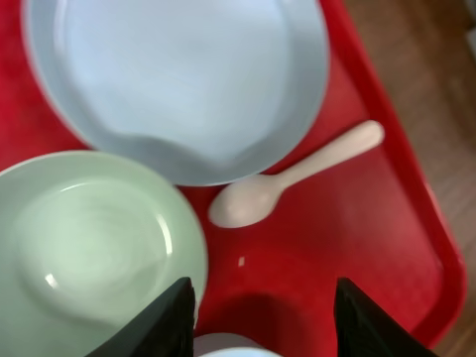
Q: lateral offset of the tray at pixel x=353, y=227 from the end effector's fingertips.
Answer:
Right by 7.2cm
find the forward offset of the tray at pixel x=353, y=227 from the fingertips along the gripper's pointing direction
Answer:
15.3cm
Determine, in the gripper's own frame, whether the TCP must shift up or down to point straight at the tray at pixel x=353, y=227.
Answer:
Down
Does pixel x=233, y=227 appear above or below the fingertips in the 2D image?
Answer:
Above
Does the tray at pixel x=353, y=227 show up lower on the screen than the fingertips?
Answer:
No
